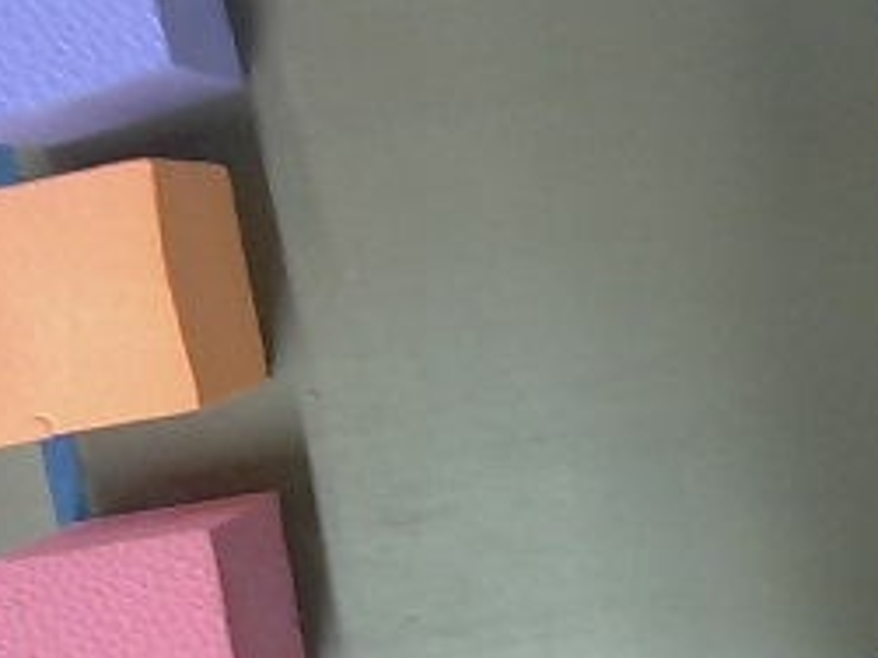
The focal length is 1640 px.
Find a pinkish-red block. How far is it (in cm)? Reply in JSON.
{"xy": [145, 645], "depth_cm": 40.0}
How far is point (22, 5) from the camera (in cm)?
37.7
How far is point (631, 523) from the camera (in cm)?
44.5
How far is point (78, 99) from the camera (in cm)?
38.1
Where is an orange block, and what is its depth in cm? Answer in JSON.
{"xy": [92, 288], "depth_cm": 38.8}
